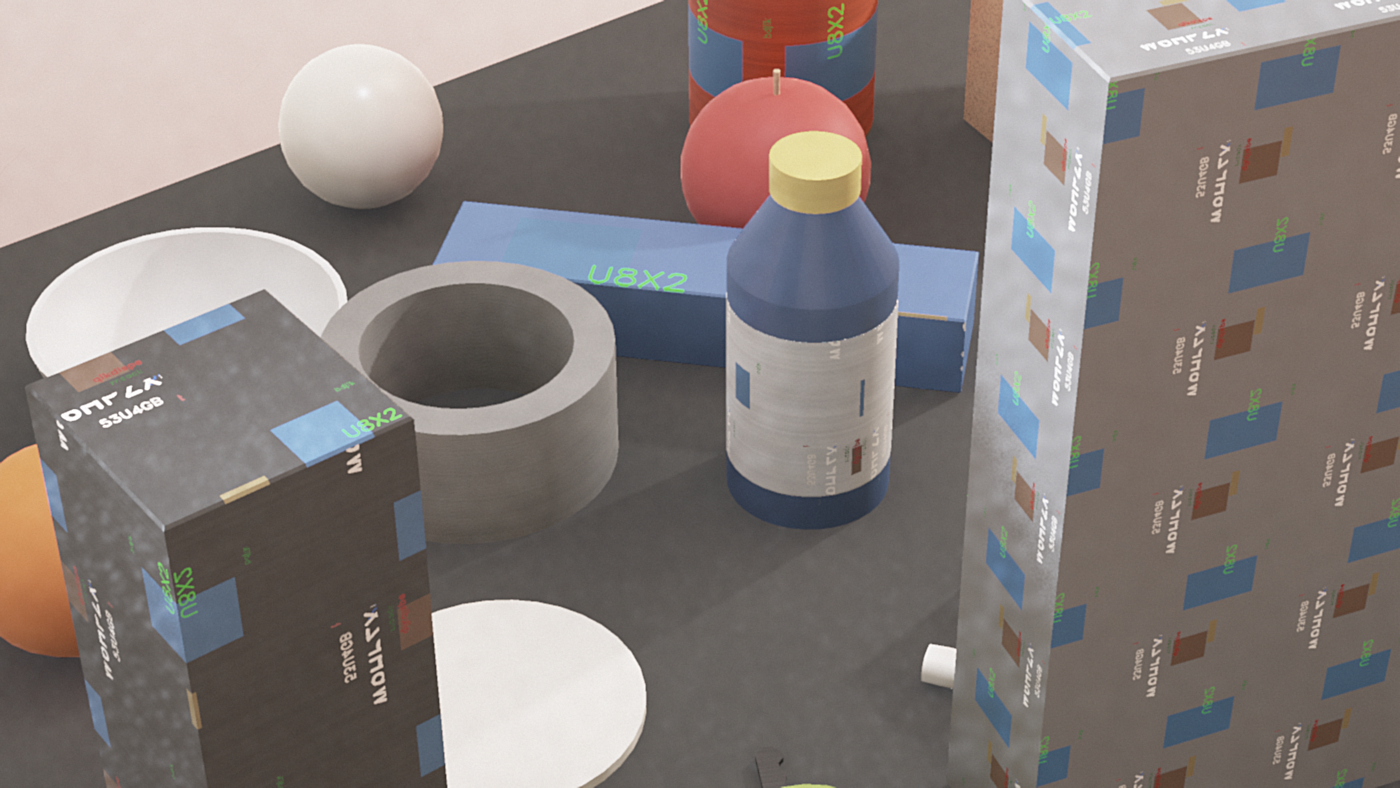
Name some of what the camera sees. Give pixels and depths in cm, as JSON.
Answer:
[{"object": "bottle", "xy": [811, 343], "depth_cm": 84.9}, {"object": "ball", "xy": [360, 126], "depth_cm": 101.9}]

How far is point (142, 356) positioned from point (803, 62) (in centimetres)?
46.1

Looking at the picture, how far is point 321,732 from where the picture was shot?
25.85 inches

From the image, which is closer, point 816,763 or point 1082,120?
point 1082,120

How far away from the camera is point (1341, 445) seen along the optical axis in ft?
2.29

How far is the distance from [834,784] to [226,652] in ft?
0.80

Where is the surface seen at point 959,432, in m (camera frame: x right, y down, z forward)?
(0.095, 0.014, 0.941)

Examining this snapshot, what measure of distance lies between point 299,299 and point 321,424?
369mm

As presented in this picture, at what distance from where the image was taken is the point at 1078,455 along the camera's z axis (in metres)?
0.66

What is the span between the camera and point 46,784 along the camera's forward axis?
2.626 feet

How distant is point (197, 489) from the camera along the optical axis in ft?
1.97

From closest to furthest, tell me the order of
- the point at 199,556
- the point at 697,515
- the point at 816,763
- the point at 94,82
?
the point at 199,556 < the point at 816,763 < the point at 697,515 < the point at 94,82

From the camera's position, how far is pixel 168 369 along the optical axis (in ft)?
2.10

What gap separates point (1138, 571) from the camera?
0.69 metres

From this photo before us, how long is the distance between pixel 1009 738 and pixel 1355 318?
16.1cm

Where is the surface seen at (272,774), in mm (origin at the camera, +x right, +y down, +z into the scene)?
(-109, 97, 653)

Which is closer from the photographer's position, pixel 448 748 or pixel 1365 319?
pixel 1365 319

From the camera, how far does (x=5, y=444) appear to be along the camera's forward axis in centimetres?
93.8
